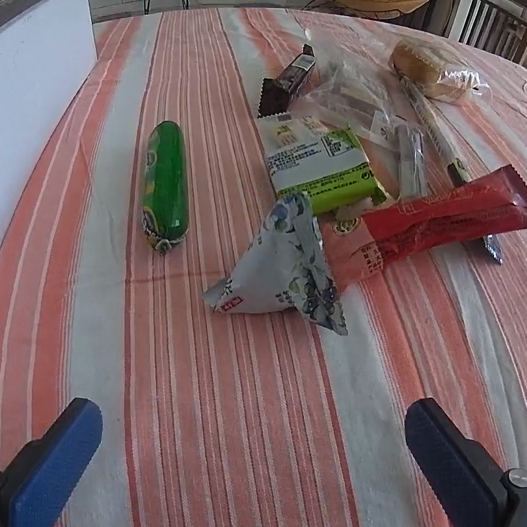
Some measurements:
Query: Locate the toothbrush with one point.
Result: This photo doesn't show any toothbrush.
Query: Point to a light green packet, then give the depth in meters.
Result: (321, 160), 0.185 meters
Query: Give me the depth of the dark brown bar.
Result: 0.236 meters from the camera.
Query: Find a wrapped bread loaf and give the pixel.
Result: (430, 69)
